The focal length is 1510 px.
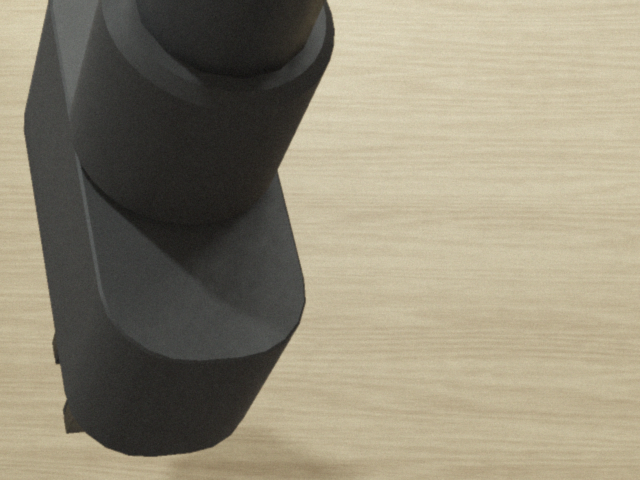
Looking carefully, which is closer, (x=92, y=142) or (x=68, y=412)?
(x=92, y=142)

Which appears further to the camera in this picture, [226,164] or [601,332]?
[601,332]

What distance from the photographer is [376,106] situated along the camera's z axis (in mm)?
617

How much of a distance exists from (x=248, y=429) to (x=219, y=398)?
216mm

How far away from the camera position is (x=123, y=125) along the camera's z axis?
1.113 ft

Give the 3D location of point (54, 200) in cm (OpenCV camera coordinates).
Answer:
(-7.0, -1.0, 39.7)

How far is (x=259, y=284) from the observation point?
1.196 feet

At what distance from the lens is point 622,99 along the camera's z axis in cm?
61.1

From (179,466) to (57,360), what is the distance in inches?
4.05

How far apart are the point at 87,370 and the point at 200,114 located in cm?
8.3

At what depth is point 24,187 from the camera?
2.029 feet

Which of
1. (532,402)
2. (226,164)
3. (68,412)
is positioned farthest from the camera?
(532,402)

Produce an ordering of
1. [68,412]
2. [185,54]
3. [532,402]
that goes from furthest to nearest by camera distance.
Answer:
[532,402]
[68,412]
[185,54]

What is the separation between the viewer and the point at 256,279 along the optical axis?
14.37 inches

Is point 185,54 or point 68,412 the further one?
point 68,412

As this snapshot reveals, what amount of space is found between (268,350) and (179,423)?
0.125ft

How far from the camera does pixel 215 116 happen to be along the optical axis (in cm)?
32.6

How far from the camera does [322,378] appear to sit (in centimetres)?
58.7

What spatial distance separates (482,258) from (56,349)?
0.183m

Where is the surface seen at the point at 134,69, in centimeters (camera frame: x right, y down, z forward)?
(-4.0, -3.7, 32.3)

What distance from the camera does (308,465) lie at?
578 millimetres

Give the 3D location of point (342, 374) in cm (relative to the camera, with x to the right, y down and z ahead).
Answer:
(0.9, 5.2, 58.7)
